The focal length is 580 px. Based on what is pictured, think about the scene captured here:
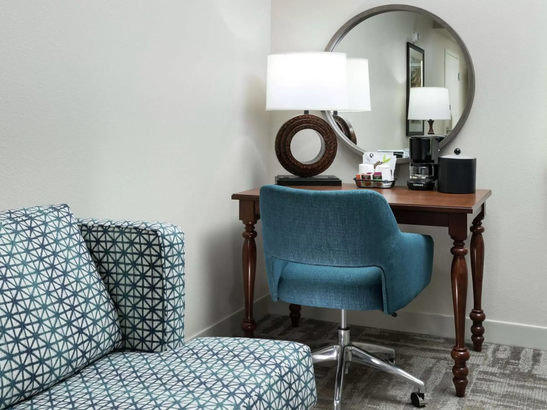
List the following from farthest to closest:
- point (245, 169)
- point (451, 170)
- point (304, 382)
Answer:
point (245, 169)
point (451, 170)
point (304, 382)

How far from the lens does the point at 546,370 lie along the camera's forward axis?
226 cm

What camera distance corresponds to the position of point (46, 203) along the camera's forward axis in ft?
5.43

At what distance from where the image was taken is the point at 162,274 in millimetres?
1431

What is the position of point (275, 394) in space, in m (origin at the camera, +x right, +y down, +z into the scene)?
(0.00, 0.42, 1.28)

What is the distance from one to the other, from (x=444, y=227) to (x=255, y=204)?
2.88ft

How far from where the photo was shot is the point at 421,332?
8.99 ft

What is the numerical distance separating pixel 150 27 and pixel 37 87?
57 cm

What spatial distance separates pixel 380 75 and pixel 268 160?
710 millimetres

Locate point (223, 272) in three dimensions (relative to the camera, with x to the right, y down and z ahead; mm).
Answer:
(-225, 303, 2616)

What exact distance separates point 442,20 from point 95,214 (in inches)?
67.8

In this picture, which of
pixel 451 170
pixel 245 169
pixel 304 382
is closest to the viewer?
pixel 304 382

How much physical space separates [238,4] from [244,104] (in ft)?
1.45

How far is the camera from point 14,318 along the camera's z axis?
1165mm

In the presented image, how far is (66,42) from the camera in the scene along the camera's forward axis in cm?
171

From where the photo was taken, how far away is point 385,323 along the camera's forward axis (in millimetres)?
2811

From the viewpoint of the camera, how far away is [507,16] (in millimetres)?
2462

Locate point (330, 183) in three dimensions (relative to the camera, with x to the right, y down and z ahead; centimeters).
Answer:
(25, -9, 253)

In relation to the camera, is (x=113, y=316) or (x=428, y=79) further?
(x=428, y=79)

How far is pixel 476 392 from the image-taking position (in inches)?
81.4

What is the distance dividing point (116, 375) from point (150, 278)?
0.81 ft

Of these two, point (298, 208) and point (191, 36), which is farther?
point (191, 36)

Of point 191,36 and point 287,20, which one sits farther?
point 287,20
